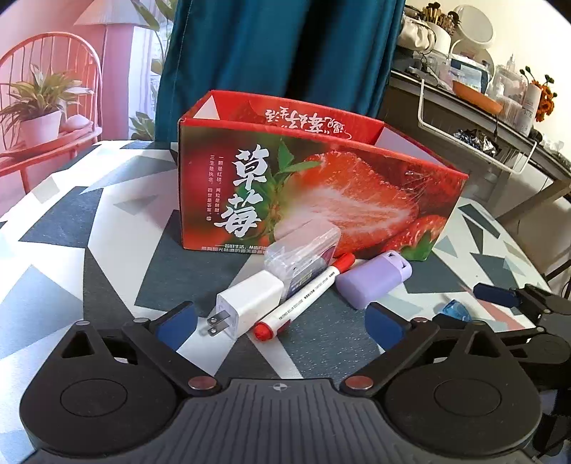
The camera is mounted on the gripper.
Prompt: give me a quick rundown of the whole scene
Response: An open box with strawberry pictures sits on a table with a geometric pattern, and a few small items lie in front of it, including a white piece with metal prongs, a red and white tube and a lilac case. Black gripper jaws show at the bottom of the frame. Behind the table there's a pink chair holding a potted plant, a curtain and a cluttered shelf.

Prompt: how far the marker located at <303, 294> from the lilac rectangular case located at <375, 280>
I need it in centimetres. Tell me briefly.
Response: Roughly 7.5 cm.

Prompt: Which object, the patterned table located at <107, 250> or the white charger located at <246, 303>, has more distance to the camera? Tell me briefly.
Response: Farther: the patterned table

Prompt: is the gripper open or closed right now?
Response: The gripper is open, with a gap between its black jaws.

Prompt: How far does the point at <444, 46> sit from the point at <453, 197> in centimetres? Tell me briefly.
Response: Estimated: 87.2 cm.

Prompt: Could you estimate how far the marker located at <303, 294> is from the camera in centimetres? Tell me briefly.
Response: 21.6 cm from the camera.

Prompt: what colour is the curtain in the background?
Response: The curtain is dark teal.

